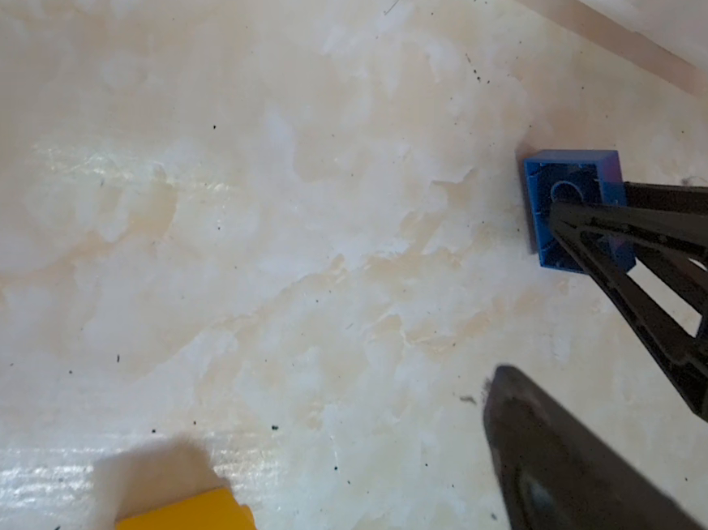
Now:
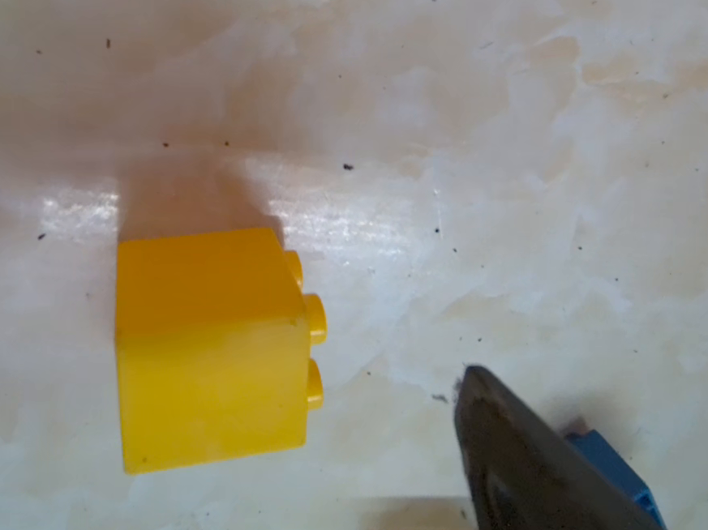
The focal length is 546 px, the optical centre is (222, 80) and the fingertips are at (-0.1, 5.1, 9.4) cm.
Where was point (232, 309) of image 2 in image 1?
out of view
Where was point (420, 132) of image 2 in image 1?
[317, 393]
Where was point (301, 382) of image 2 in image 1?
out of view
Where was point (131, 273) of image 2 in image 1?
out of view
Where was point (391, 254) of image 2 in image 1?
[307, 495]
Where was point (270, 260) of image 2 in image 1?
[232, 515]
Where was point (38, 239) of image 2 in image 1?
out of view
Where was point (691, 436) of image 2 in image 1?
out of view
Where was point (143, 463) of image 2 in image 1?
out of view
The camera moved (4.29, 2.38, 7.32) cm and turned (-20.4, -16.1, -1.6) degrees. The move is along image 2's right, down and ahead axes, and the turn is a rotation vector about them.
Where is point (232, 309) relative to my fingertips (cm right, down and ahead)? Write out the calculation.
Match in image 1: out of view, so can't triangulate
Estimated depth ≈ 11.0 cm
Right of the camera ≈ 0.2 cm
Down from the camera ≈ 4.3 cm
From the fingertips = (right, down, depth) - fingertips = (0.2, 4.3, 11.0) - (-0.1, 5.1, 9.4) = (0.3, -0.8, 1.6) cm
Is that point where the fingertips would close? no
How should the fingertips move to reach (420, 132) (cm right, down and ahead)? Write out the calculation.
Match in image 1: (317, 393)
Lens distortion: small, but non-square pixels can throw off triangulation
Estimated depth ≈ 13.8 cm
Right of the camera = (x - centre x) * depth / focal length = (420 - 222) * 13.8 / 546 = 5.0 cm
Down from the camera = (y - centre y) * depth / focal length = (132 - 80) * 13.8 / 546 = 1.3 cm
From the fingertips = (right, down, depth) - fingertips = (5.0, 1.3, 13.8) - (-0.1, 5.1, 9.4) = (5.1, -3.8, 4.4) cm
Is that point where the fingertips would close? no
